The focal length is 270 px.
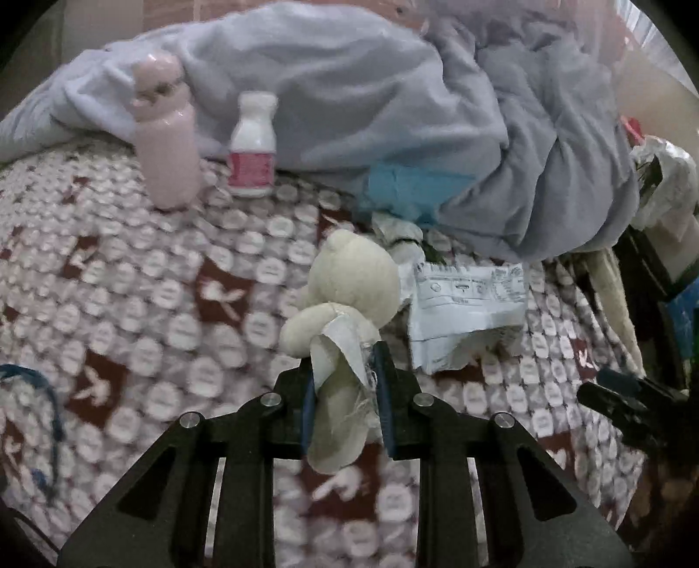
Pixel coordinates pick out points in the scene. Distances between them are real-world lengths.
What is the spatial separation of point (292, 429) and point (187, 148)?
25.8 cm

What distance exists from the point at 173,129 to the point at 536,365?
406mm

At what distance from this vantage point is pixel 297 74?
20.2cm

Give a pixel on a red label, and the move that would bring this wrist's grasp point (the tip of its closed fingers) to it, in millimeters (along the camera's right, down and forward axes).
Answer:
(252, 170), offset (-92, -148, 108)

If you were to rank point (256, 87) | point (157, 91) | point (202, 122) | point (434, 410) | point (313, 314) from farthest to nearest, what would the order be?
point (202, 122) → point (256, 87) → point (157, 91) → point (313, 314) → point (434, 410)

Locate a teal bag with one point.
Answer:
[410, 188]

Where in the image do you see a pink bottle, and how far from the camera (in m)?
(164, 135), 0.171 m

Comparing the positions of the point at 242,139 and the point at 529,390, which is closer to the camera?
the point at 529,390

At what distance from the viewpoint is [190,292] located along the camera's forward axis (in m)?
0.190

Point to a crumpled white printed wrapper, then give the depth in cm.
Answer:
(468, 306), 17.1 cm

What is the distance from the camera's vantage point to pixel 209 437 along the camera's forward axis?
6.4cm

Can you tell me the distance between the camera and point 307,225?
10.35 inches

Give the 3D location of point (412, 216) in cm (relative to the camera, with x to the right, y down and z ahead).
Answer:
(5.7, -5.8, 21.9)

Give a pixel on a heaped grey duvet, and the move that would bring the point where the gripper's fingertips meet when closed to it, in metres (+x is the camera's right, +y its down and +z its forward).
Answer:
(393,109), offset (0.042, -0.187, 0.065)

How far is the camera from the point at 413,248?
20.2cm

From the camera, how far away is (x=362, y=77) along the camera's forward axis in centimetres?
19.6

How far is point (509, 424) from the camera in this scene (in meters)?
0.060

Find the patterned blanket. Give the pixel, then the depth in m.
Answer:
[175,306], 0.179 m

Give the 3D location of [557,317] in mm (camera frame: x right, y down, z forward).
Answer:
(249, 39, 243)

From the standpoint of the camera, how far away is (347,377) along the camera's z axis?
0.101 m

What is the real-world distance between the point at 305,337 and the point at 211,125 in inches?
12.48

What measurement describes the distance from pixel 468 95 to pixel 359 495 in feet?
1.116

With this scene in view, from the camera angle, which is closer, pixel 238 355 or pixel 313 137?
pixel 238 355
